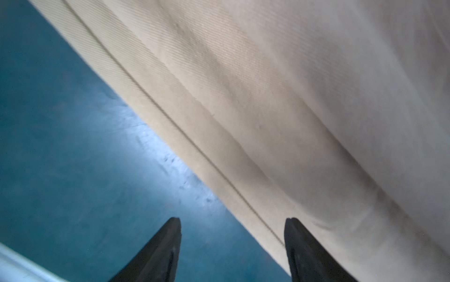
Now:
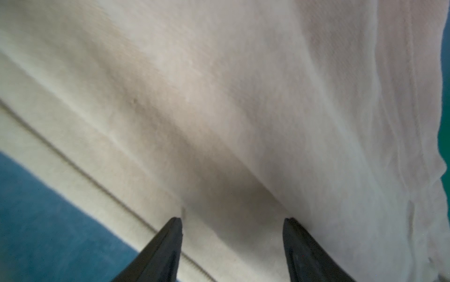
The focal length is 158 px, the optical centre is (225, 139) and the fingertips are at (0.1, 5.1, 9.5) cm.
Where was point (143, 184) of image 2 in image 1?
[185, 105]
